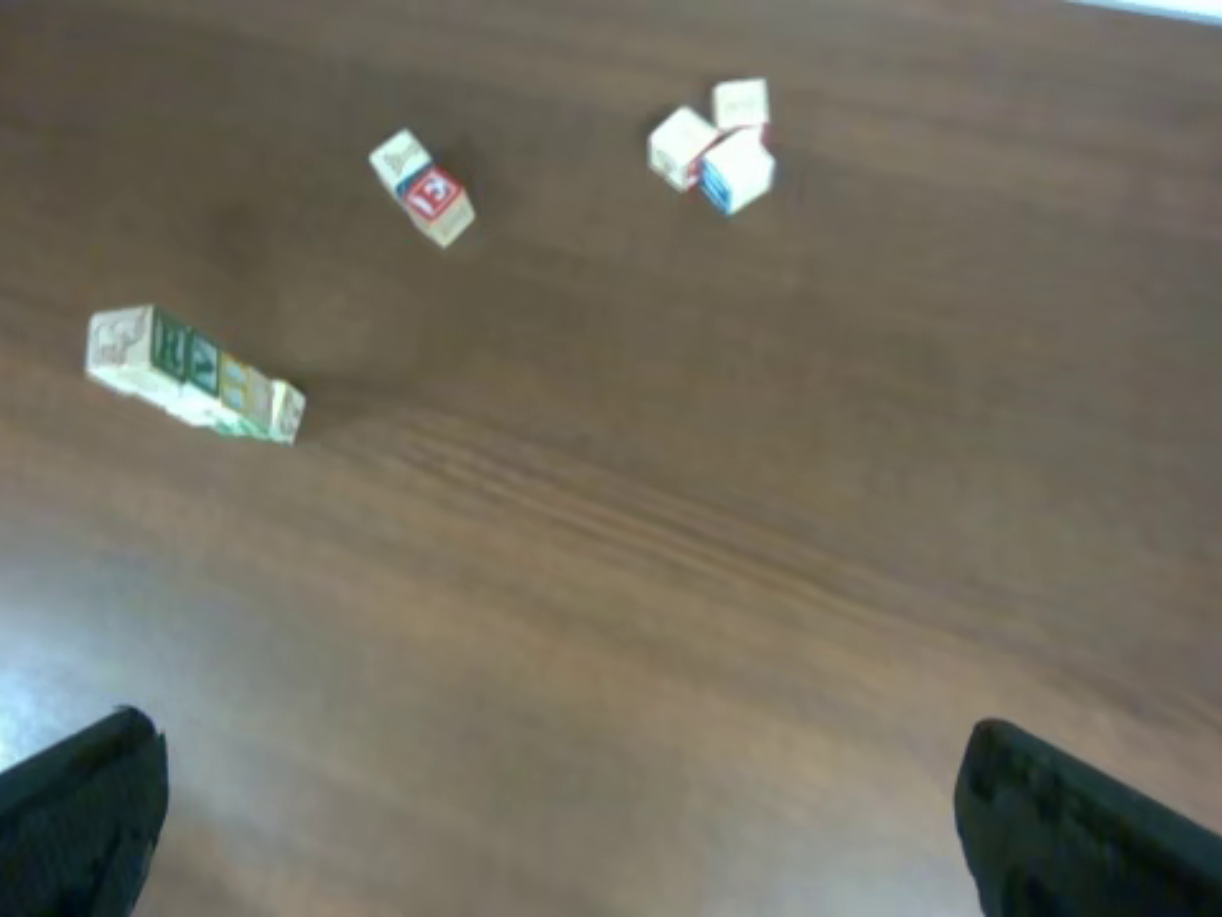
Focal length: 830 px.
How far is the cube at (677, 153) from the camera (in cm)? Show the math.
Actual span: about 4.0 cm
Endpoints: (659, 175), (704, 123)
Span in pixels = sqrt((704 - 659)^2 + (175 - 123)^2) = 69 px
Depth = focal length * actual span / span in pixels = 830 * 4.0 / 69 = 48.1 cm
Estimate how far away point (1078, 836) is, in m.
0.074
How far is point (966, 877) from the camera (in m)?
0.401
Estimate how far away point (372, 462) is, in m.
0.500
